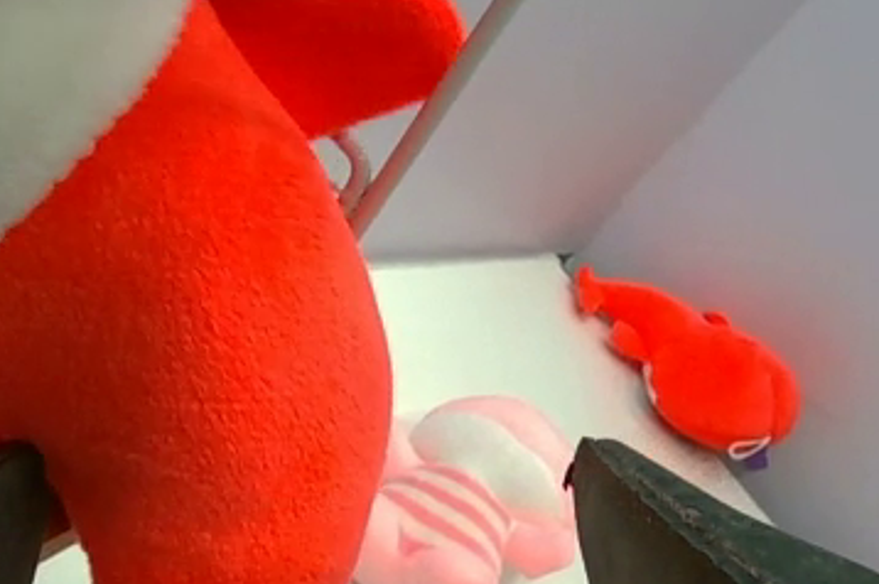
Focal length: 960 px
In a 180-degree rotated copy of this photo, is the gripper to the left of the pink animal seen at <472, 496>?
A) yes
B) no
B) no
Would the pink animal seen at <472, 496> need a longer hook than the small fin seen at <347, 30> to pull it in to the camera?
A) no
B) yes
B) yes
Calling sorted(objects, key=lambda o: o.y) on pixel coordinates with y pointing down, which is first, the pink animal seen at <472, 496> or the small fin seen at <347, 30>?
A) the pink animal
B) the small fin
B) the small fin
